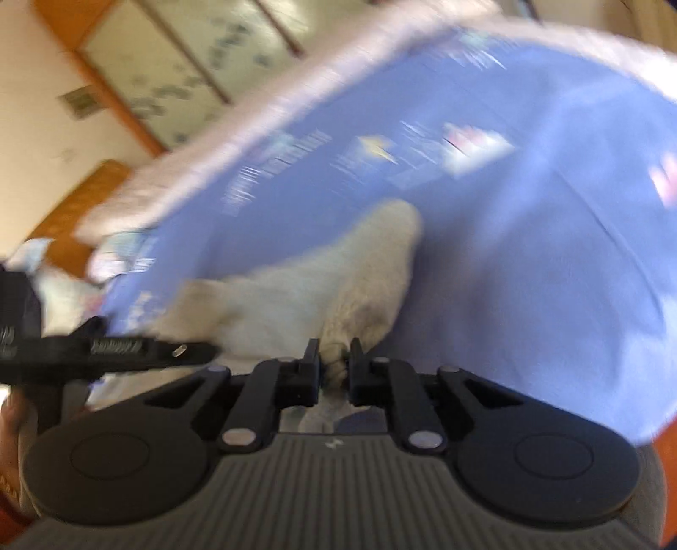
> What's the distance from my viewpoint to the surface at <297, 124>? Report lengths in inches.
Roughly 30.7in.
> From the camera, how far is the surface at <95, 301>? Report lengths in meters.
Roughly 0.887m.
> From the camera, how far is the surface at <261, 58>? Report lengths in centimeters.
Roughly 179.8cm.
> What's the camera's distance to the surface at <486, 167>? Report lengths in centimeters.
Roughly 26.6cm.
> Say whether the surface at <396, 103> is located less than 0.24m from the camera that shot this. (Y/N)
N.
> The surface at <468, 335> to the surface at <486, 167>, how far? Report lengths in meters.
Roughly 0.178m.
